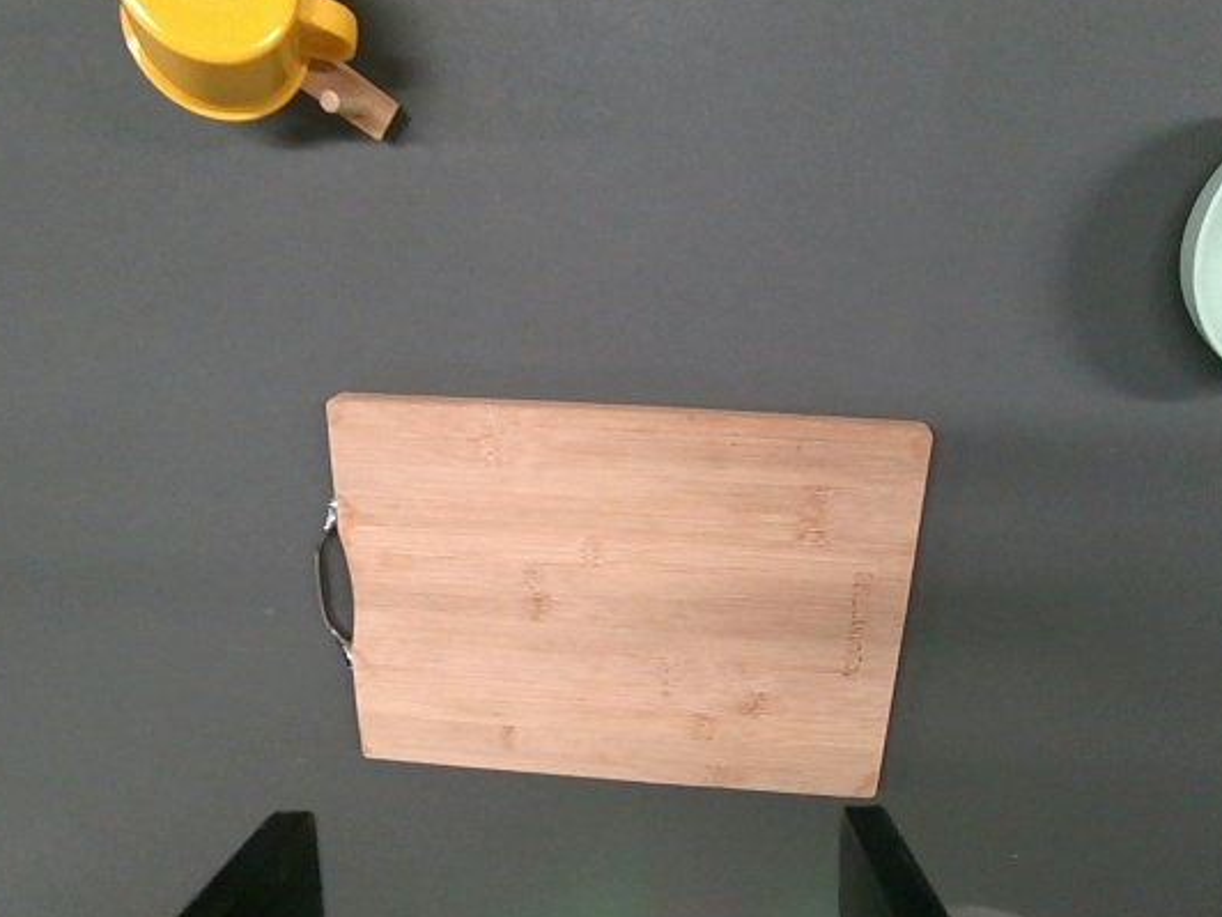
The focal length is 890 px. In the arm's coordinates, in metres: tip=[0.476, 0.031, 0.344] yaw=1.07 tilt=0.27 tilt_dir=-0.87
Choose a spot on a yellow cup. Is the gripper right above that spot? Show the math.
Yellow cup: pixel (226, 37)
Spot straight below the gripper: (680, 433)
Error right in the picture ≈ -0.172 m
Error up in the picture ≈ 0.183 m
Picture right, in the arm's axes = (cos(yaw), sin(yaw)) = (cos(1.07), sin(1.07)) = (0.480, 0.877)
Picture up, in the arm's axes = (-sin(yaw), cos(yaw)) = (-0.877, 0.480)
Move = error right × picture right + error up × picture up = -0.172 × (0.480, 0.877) + 0.183 × (-0.877, 0.480) = (-0.243, -0.063) m
Target = tip + move = (0.476, 0.031) + (-0.243, -0.063) = (0.233, -0.032) m
Length of the move = √((-0.243)² + (-0.063)²) = 0.251 m
Lined up (within 0.02 m)? 0.251 ≥ 0.02, so no
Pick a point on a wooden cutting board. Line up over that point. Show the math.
Wooden cutting board: pixel (619, 594)
Spot straight below the gripper: (680, 433)
Error right in the picture ≈ -0.036 m
Error up in the picture ≈ -0.096 m
Picture right, in the arm's axes = (cos(yaw), sin(yaw)) = (cos(1.07), sin(1.07)) = (0.480, 0.877)
Picture up, in the arm's axes = (-sin(yaw), cos(yaw)) = (-0.877, 0.480)
Move = error right × picture right + error up × picture up = -0.036 × (0.480, 0.877) + (-0.096) × (-0.877, 0.480) = (0.067, -0.078) m
Target = tip + move = (0.476, 0.031) + (0.067, -0.078) = (0.543, -0.047) m
Length of the move = √(0.067² + (-0.078)²) = 0.103 m
Lined up to begin with (within 0.02 m)? 0.103 ≥ 0.02, so no
